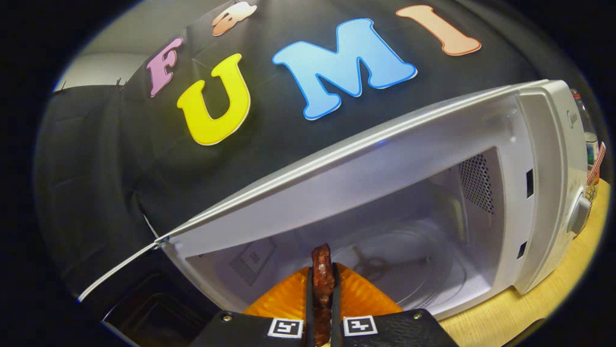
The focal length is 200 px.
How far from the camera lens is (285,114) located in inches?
20.75

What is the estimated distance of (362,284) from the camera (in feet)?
0.320

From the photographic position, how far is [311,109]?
1.666 ft

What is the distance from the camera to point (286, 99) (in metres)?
0.520

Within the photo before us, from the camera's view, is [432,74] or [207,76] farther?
[207,76]

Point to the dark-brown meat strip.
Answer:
(323, 274)

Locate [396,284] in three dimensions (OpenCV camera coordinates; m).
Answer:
(0.118, 0.172, 0.210)

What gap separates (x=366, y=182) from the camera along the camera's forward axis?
0.099 m

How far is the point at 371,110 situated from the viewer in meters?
0.463

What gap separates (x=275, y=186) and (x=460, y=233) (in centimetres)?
24.1

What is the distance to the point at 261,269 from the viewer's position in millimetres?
280

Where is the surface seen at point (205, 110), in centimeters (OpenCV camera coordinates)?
(-35.1, -25.0, 58.0)

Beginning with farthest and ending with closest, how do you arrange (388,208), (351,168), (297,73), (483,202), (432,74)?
(297,73), (432,74), (388,208), (483,202), (351,168)

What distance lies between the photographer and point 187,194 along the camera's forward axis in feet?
2.022

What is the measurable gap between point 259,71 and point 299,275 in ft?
2.035

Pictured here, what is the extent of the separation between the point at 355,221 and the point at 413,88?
0.405m

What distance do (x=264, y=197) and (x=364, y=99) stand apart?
0.456 metres

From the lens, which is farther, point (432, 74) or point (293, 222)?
point (432, 74)
